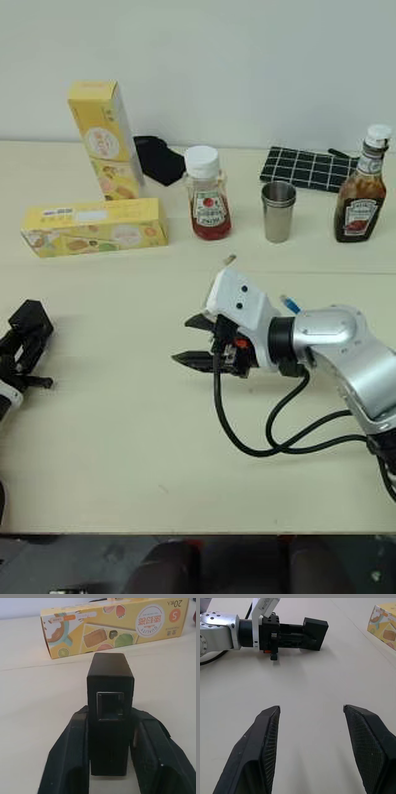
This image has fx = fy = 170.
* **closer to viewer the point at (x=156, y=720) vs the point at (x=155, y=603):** the point at (x=156, y=720)
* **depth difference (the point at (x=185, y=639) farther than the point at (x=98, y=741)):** 7.2in
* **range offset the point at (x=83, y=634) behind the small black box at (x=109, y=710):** 6.0in
